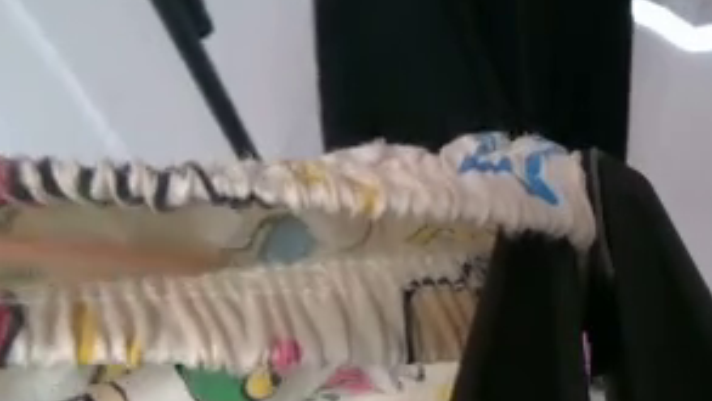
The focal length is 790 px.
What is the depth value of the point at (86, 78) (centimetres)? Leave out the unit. 141
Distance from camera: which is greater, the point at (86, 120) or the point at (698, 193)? point at (86, 120)
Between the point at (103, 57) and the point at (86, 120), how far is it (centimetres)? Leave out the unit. 13
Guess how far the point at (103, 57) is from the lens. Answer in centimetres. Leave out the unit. 142
